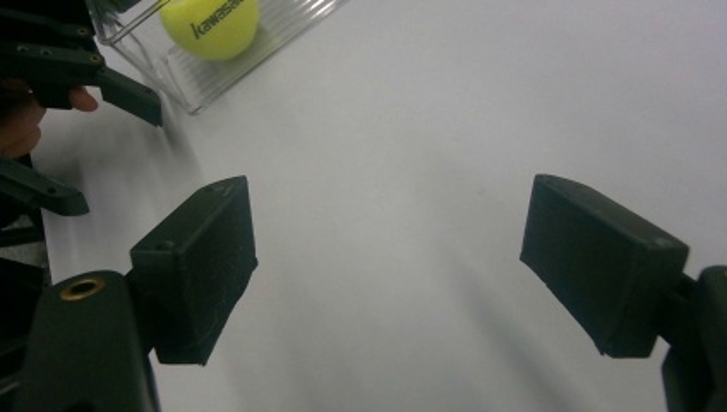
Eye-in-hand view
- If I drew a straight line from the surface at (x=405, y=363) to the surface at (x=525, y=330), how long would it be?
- 5.1cm.
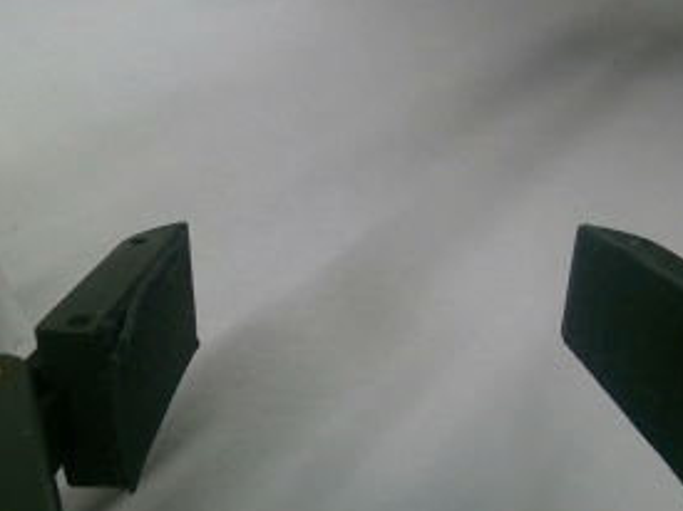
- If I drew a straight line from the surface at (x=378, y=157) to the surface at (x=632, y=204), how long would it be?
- 9.2cm.
